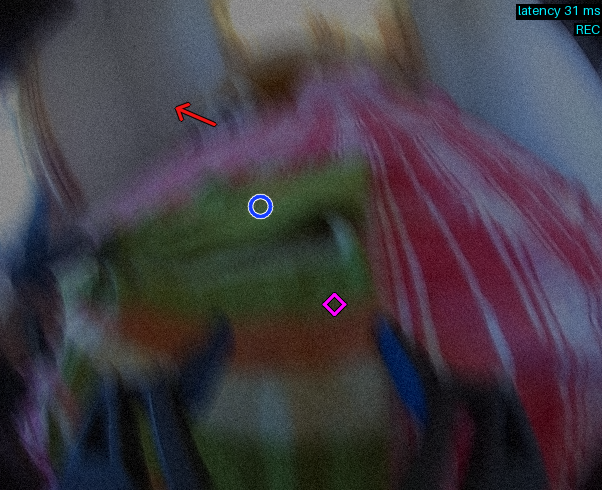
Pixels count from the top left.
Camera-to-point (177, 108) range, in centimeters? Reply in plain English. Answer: Point (177, 108) sits about 146.1 cm away.
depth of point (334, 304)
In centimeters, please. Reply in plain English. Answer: Depth: 13.4 cm.
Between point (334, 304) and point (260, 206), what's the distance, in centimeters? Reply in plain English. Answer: Estimated: 16.2 cm.
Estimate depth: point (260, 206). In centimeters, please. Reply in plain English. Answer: About 25.4 cm from the camera.
